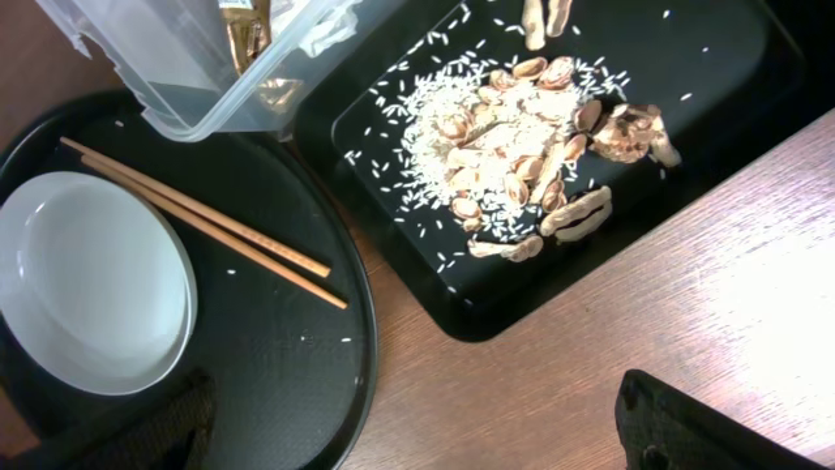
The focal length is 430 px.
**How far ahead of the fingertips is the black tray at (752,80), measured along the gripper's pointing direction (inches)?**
7.5 inches.

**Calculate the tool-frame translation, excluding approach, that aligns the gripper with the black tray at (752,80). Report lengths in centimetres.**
You'd move 19.6 centimetres right and 5.1 centimetres up.

